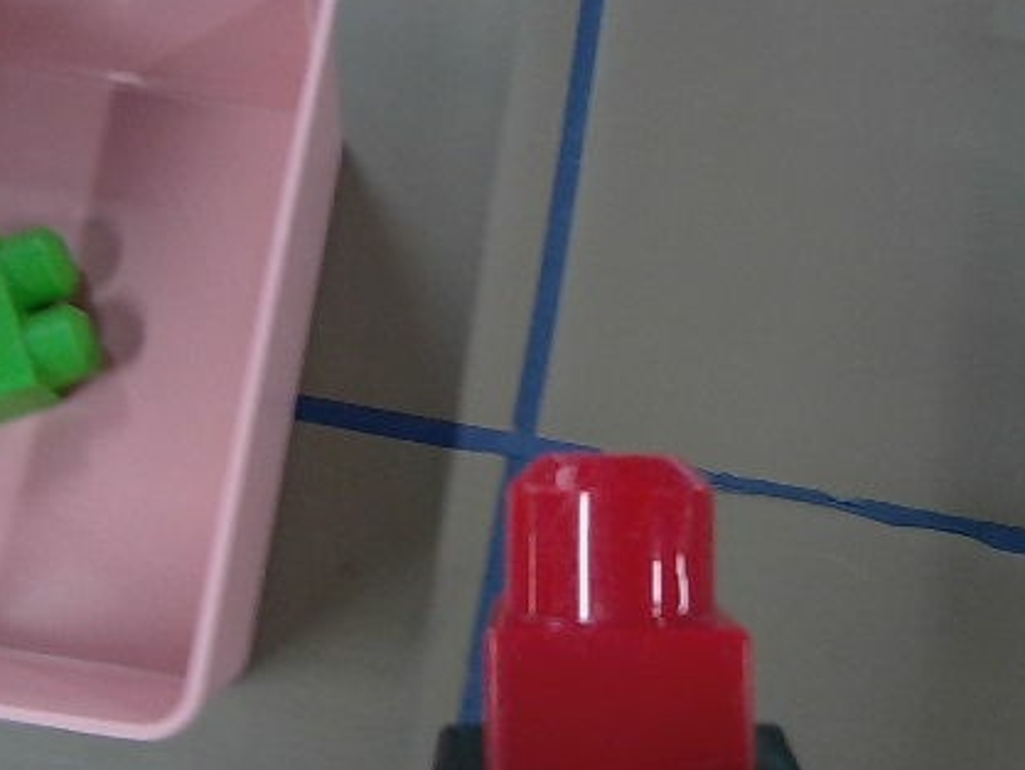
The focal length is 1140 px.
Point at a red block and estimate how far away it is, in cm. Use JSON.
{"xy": [623, 722], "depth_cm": 13.3}
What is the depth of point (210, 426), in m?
0.431
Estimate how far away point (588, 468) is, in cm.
14.3
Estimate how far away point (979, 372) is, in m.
0.448
